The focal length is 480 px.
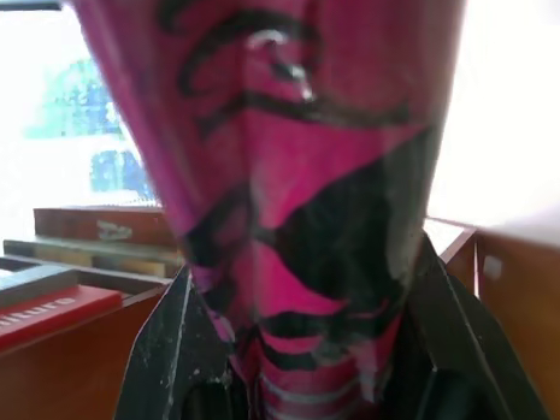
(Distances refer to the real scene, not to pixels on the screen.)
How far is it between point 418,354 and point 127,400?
38 mm

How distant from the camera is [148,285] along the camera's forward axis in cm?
29.3

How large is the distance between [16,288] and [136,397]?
0.692ft

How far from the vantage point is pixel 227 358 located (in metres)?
0.064

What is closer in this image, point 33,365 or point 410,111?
point 410,111

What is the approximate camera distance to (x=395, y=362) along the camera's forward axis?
68mm

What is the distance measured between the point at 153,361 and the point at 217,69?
4.0 cm

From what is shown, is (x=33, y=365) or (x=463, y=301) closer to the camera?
(x=463, y=301)

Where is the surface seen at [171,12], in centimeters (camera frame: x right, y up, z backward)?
(-1.1, 2.0, -4.6)

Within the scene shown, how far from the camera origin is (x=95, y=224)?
1.403 feet

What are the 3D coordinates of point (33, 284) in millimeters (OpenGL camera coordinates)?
(-130, -40, -244)

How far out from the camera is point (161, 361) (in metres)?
0.064

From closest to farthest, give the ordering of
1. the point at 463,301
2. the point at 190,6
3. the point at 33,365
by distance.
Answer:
the point at 190,6
the point at 463,301
the point at 33,365

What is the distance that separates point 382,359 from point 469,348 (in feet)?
0.039

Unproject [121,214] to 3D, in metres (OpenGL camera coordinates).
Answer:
(-0.143, -0.004, -0.421)

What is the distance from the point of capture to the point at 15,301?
0.762 ft

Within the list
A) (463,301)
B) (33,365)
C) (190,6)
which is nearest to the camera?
(190,6)

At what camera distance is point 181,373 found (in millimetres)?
63

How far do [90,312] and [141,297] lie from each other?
0.031 m

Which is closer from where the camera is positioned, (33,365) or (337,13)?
(337,13)

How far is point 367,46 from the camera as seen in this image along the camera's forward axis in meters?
0.048

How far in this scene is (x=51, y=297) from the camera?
0.240 m

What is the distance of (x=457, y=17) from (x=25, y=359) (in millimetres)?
206
